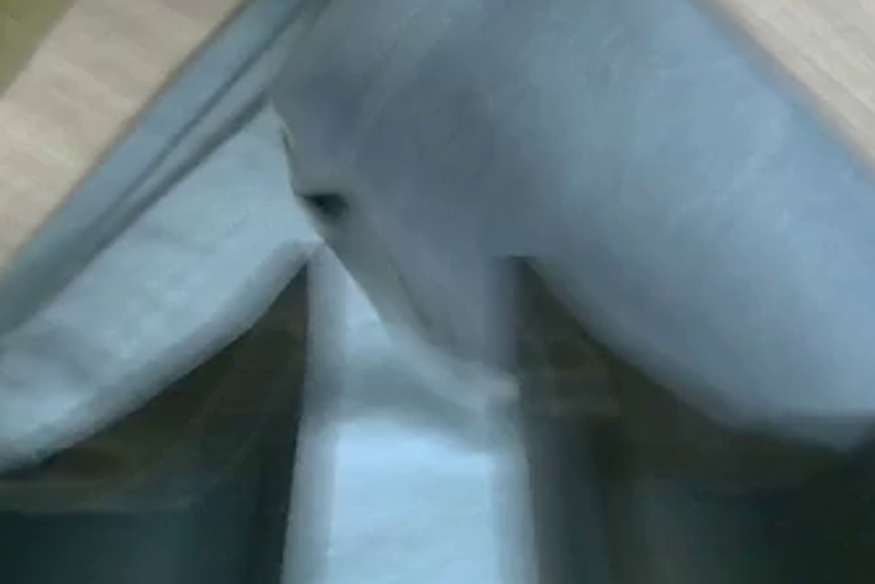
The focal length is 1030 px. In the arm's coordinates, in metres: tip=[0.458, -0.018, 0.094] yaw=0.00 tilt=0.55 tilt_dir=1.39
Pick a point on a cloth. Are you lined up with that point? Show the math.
Cloth: pixel (472, 79)
Going straight down, the gripper lands at: (382, 117)
Error right in the image ≈ 0.019 m
Error up in the image ≈ 0.008 m
Image right, in the arm's axes = (cos(yaw), sin(yaw)) = (cos(0.00), sin(0.00)) = (1.000, 0.000)
Image up, in the arm's axes = (-sin(yaw), cos(yaw)) = (0.000, 1.000)
Move = error right · image right + error up · image up = 0.019 · (1.000, 0.000) + 0.008 · (0.000, 1.000) = (0.019, 0.008) m
Goal = tip + move = (0.458, -0.018) + (0.019, 0.008) = (0.477, -0.010) m
Distance to move = √(0.019² + 0.008²) = 0.021 m
Lined up (within 0.02 m)? 0.021 ≥ 0.02, so no
